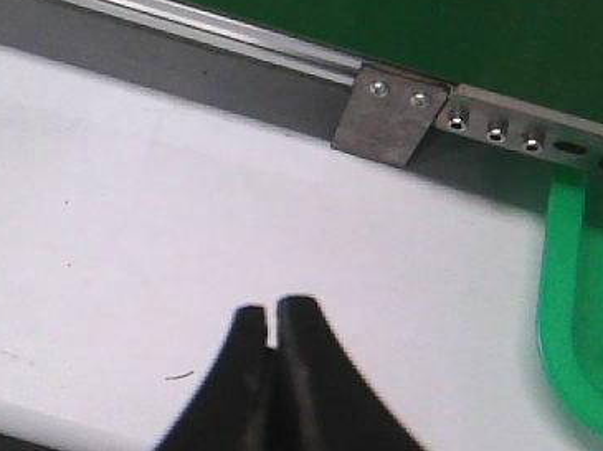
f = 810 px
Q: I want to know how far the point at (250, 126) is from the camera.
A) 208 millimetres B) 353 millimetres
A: B
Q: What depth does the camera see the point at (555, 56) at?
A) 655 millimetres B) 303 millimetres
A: B
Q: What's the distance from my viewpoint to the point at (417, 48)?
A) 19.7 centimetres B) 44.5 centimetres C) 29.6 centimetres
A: C
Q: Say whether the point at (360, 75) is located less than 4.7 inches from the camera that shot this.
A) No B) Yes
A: A
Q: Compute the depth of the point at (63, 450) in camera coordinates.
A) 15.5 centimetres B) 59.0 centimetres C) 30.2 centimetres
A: C
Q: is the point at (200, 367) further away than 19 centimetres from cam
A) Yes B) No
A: A
